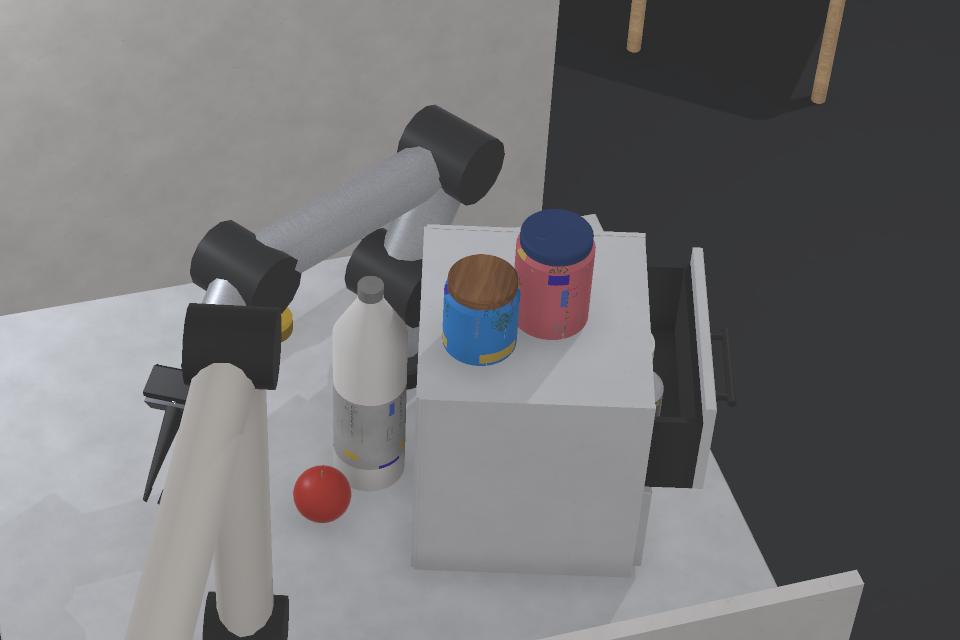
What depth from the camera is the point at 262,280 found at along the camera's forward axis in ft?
8.27

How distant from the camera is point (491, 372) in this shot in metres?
2.37

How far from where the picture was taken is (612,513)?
2.47 metres

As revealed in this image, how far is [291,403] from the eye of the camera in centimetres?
272.8

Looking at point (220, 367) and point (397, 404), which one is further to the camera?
point (397, 404)

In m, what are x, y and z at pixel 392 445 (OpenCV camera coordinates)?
(-0.105, 0.151, 2.587)

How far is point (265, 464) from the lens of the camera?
82.85 inches

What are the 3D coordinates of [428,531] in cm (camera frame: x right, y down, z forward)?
(-6.0, 24.6, 249.8)

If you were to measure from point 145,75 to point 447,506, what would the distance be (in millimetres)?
817

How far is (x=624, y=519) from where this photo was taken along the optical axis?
8.129 ft

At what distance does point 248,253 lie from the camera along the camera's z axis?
253.5 cm

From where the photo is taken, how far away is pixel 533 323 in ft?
7.84

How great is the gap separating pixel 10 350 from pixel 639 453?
2.878 ft

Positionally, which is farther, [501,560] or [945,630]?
[945,630]

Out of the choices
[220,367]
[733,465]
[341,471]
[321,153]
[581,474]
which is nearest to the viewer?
[220,367]

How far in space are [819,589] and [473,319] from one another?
1.552 ft

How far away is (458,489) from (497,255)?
0.914 ft
